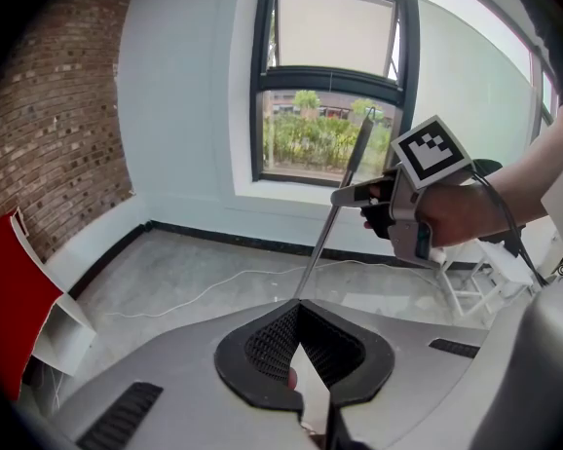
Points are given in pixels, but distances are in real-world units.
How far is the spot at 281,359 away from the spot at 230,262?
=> around 892 mm
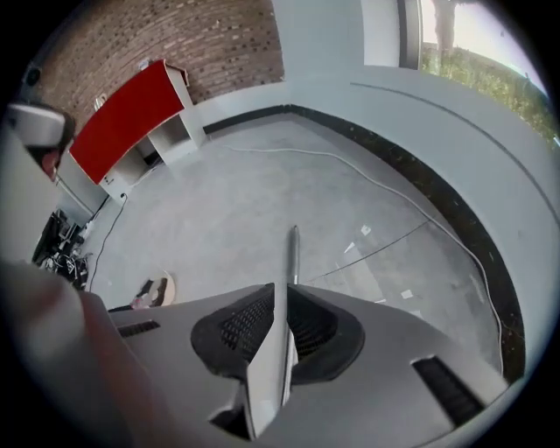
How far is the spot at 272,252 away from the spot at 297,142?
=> around 609 mm
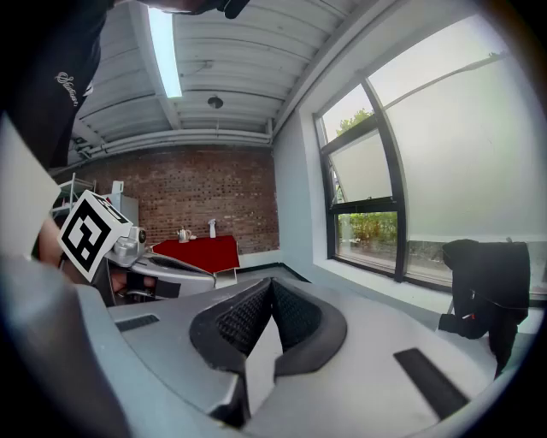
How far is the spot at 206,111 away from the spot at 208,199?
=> around 1569 mm
